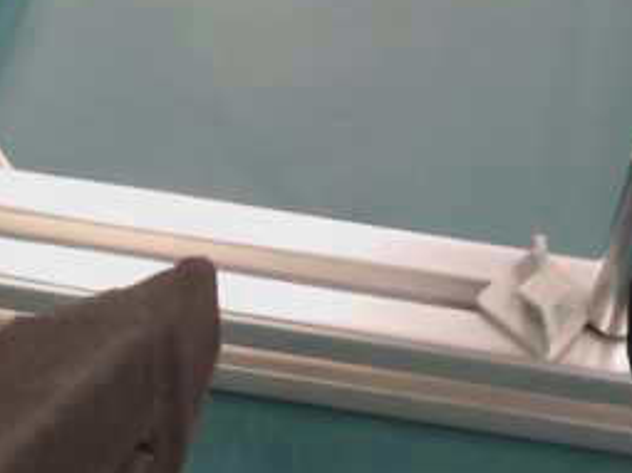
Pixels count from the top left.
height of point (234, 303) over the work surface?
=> Its height is 0.033 m.
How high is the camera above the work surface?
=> The camera is at 0.311 m.
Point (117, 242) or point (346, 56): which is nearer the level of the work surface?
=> It's point (346, 56).
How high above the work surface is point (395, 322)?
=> Its height is 0.033 m.
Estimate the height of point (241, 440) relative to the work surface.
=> Its height is 0.000 m.
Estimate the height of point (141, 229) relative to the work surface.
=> It's 0.033 m up.
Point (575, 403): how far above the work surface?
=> Its height is 0.018 m.
